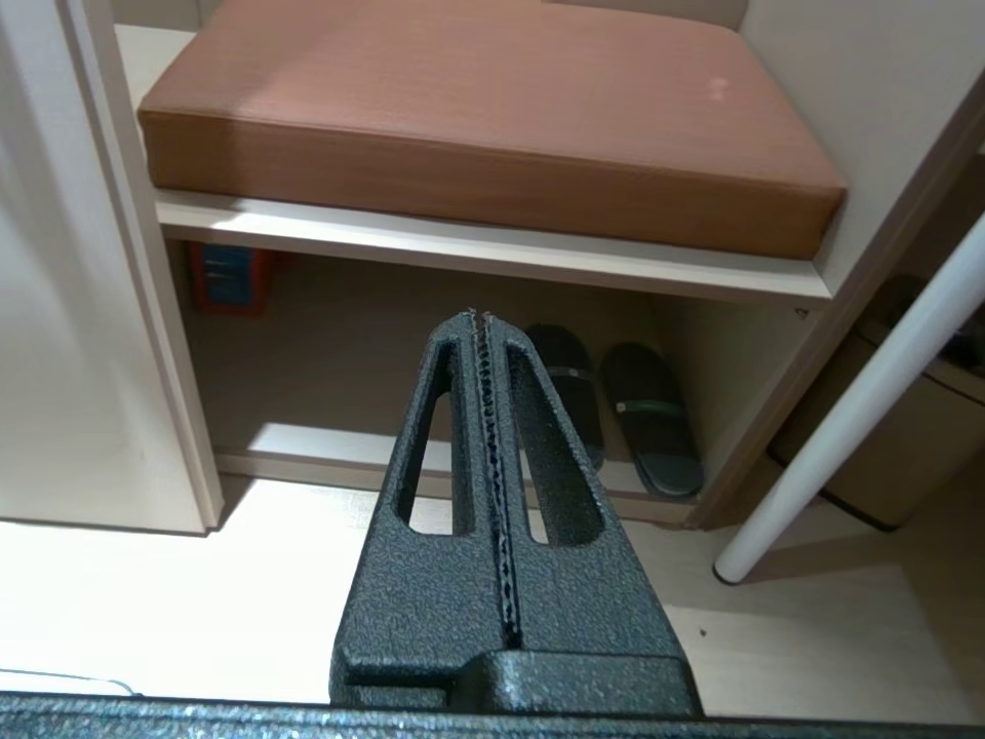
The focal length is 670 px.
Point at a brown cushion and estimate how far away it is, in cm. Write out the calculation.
Location: (529, 114)
Edges: (164, 73), (817, 146)
Size in the image = sqrt((817 - 164)^2 + (146 - 73)^2) = 657 px
Physical size ≈ 67.4 cm
Depth = focal length * physical size / size in the image = 670 * 67.4 / 657 = 68.7 cm
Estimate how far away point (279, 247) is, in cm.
67.3
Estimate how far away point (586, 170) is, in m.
0.642
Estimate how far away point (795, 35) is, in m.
0.780
